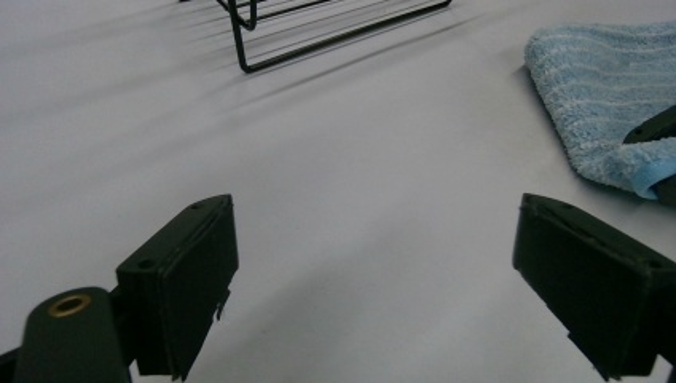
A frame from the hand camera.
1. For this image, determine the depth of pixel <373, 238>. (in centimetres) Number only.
15.8
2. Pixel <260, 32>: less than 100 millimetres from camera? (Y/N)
N
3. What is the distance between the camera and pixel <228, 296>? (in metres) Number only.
0.136
